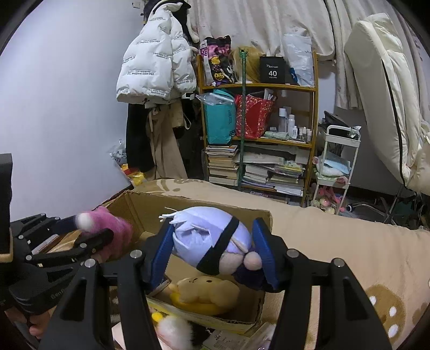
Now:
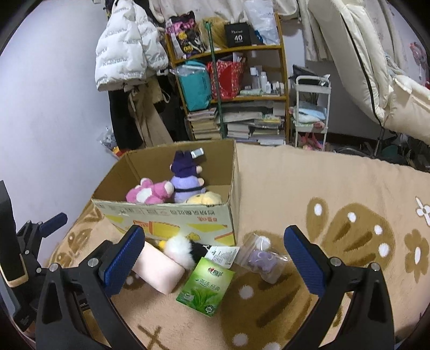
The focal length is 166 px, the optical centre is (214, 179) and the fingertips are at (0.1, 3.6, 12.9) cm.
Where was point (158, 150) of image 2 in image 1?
[168, 200]
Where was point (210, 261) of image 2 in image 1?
out of view
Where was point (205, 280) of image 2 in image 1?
out of view
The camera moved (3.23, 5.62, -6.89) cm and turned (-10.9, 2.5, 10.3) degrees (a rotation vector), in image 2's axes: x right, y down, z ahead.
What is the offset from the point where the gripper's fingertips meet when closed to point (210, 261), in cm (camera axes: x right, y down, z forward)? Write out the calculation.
In image 1: out of view, so can't triangulate
Depth by eye ~ 21.2 cm
Right of the camera ~ -0.5 cm
Down from the camera ~ 11.5 cm
Offset = (right, down, depth) - fingertips = (-0.5, 11.5, 21.2) - (0.1, 3.6, 12.9) = (-0.6, 7.9, 8.3) cm
Between the fingers? no
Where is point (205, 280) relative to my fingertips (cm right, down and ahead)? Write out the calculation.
In image 1: out of view, so can't triangulate
Depth by eye ~ 19.0 cm
Right of the camera ~ -1.1 cm
Down from the camera ~ 13.5 cm
Offset = (right, down, depth) - fingertips = (-1.1, 13.5, 19.0) - (0.1, 3.6, 12.9) = (-1.2, 9.9, 6.1) cm
Between the fingers? no
